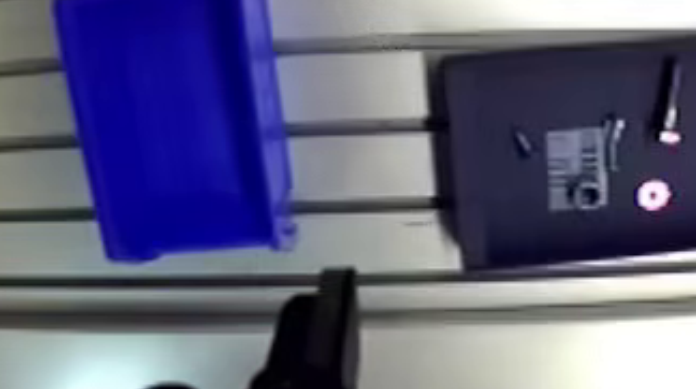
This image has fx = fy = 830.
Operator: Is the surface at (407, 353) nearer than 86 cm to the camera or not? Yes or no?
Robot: yes
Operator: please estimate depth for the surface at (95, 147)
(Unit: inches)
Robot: 17.1
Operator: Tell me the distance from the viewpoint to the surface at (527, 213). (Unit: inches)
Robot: 19.4
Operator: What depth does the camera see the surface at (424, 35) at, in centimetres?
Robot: 46.9
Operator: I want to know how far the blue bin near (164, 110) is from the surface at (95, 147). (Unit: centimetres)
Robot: 7.0
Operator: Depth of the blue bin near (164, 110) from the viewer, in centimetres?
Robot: 49.4
